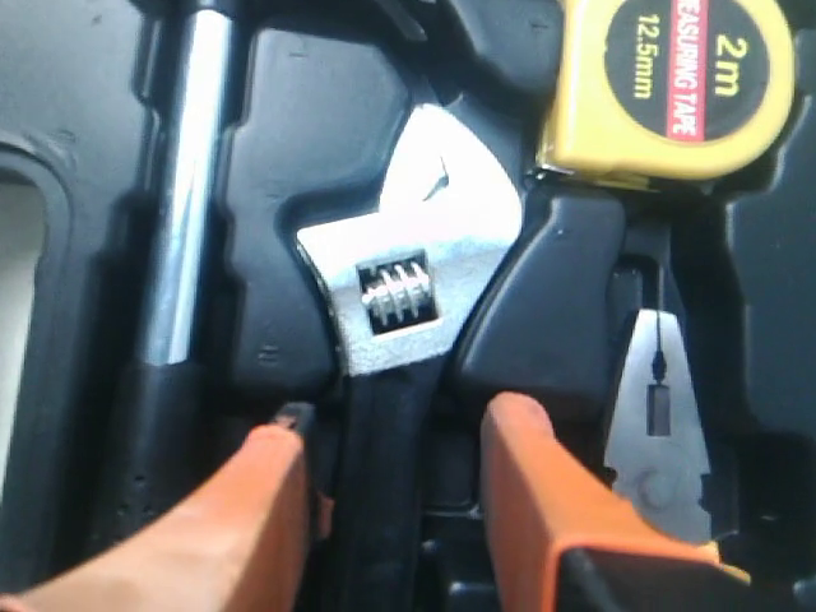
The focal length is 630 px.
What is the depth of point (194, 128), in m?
0.139
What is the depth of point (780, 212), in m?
0.149
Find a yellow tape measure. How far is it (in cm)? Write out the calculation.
Position in the image: (676, 83)
Edges: (557, 89), (792, 89)
Span in pixels = 792 − 557 = 235 px
Actual span ≈ 5.6 cm
Distance = focal length × actual span / span in pixels = 630 × 5.6 / 235 = 15.0 cm
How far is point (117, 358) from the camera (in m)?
0.131
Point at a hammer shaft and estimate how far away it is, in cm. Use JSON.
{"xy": [193, 191], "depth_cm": 13.7}
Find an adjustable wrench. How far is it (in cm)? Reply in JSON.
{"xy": [415, 273], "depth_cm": 14.0}
